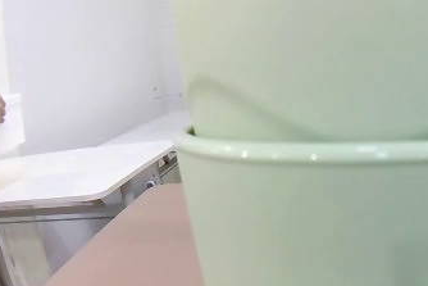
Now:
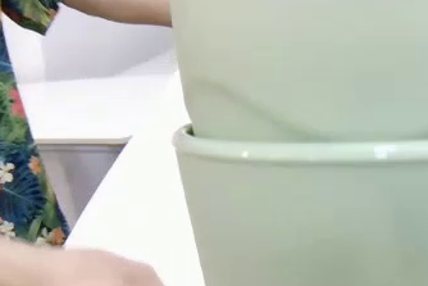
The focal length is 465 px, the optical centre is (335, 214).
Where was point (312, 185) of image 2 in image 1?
moved
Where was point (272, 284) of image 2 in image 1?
moved
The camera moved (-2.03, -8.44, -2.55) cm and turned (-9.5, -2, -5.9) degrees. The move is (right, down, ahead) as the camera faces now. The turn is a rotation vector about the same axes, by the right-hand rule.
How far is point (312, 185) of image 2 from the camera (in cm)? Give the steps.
In image 1: it moved, so can't triangulate
Depth ≈ 6.1 cm
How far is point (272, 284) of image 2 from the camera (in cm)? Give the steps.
In image 1: it moved, so can't triangulate
Depth ≈ 7.0 cm
